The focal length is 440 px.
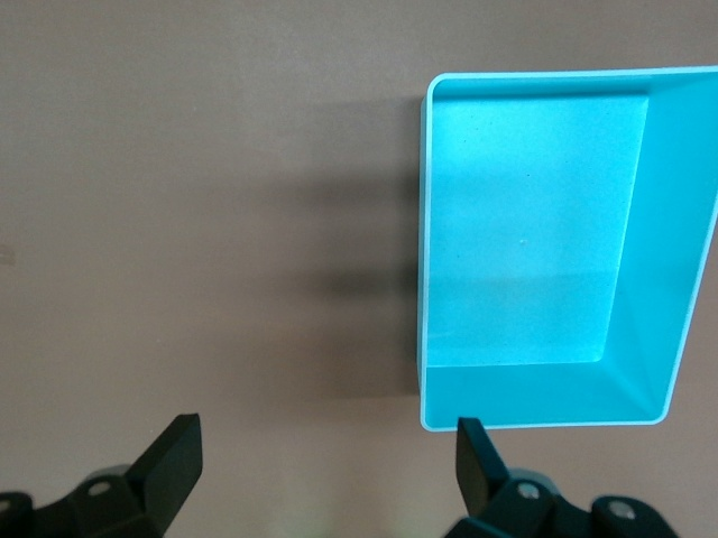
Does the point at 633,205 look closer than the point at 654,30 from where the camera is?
No

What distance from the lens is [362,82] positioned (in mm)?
408

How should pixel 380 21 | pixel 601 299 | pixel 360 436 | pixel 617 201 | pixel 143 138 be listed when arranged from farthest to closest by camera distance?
pixel 360 436, pixel 601 299, pixel 617 201, pixel 143 138, pixel 380 21

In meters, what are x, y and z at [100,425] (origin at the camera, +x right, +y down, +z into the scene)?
(-0.323, 0.191, 0.531)

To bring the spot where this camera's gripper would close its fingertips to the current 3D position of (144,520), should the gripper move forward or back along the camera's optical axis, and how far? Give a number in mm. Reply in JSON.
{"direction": "back", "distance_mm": 73}

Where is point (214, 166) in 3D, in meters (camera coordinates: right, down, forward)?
(-0.146, -0.104, 0.431)

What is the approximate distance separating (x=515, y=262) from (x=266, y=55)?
0.326 m

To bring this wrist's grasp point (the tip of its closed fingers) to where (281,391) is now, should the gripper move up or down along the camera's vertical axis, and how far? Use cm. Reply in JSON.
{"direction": "down", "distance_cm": 8.5}

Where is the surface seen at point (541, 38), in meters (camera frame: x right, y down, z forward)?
(0.166, -0.215, 0.397)

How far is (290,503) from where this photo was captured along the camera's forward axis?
578 millimetres

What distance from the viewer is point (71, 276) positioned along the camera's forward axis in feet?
1.532

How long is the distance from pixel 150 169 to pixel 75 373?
0.267 meters

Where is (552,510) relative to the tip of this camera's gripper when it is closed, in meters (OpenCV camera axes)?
(0.055, -0.004, -0.065)

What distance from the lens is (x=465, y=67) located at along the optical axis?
0.406m

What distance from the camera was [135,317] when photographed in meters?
0.484

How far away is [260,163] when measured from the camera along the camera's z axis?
16.97 inches

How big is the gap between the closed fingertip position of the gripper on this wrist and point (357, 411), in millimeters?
383

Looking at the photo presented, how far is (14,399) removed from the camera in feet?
1.697

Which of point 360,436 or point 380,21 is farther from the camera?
point 360,436

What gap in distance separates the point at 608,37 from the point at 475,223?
0.208 metres

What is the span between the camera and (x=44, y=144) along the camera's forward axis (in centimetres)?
42.2

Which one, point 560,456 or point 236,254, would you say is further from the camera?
point 560,456

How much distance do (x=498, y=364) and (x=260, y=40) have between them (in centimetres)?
42.7

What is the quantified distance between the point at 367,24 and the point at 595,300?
378mm

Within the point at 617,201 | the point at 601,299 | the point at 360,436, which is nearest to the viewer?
the point at 617,201

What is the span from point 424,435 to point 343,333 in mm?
175

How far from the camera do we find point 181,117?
1.364 feet
